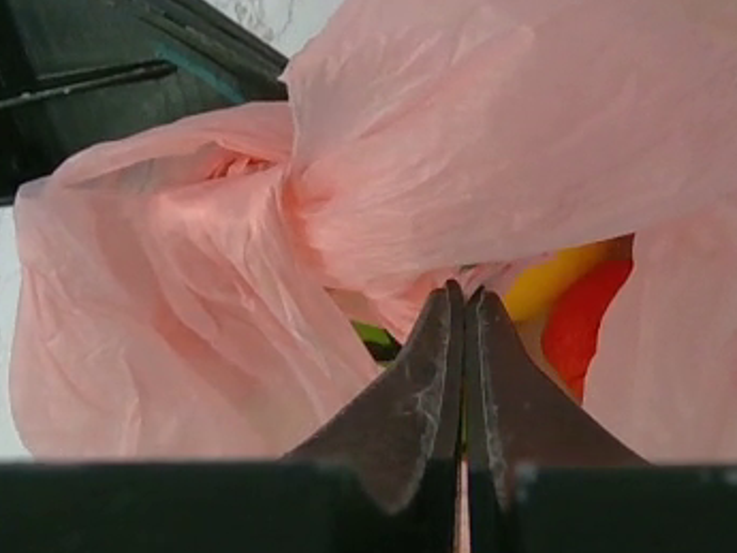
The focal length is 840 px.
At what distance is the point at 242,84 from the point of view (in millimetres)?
188

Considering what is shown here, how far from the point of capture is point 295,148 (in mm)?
165

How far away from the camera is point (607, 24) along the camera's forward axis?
0.153 meters

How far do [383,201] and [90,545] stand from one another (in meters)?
0.122

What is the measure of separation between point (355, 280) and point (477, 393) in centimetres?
6.2

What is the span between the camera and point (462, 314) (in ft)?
0.436

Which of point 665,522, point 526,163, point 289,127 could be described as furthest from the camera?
point 289,127

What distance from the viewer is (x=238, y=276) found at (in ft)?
0.545

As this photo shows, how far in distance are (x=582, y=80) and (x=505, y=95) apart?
16mm

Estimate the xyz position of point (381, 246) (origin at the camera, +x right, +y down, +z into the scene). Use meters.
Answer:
(0.003, -0.006, 0.155)

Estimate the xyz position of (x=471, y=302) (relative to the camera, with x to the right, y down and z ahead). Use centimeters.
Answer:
(1.7, 0.4, 14.1)

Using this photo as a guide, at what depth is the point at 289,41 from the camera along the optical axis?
0.485 meters

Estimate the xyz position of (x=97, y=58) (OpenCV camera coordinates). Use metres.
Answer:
(-0.062, -0.051, 0.197)

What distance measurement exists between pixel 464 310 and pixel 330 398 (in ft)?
0.127

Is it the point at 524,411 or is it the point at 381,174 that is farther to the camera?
the point at 381,174

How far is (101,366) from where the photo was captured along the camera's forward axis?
6.80 inches

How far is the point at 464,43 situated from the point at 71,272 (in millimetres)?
89

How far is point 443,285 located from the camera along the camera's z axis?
15.6cm

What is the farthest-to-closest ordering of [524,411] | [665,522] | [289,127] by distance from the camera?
[289,127] → [524,411] → [665,522]

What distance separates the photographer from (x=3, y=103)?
0.198m

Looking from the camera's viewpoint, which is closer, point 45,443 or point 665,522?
point 665,522

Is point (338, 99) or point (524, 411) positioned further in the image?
point (338, 99)

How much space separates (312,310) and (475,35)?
0.196ft
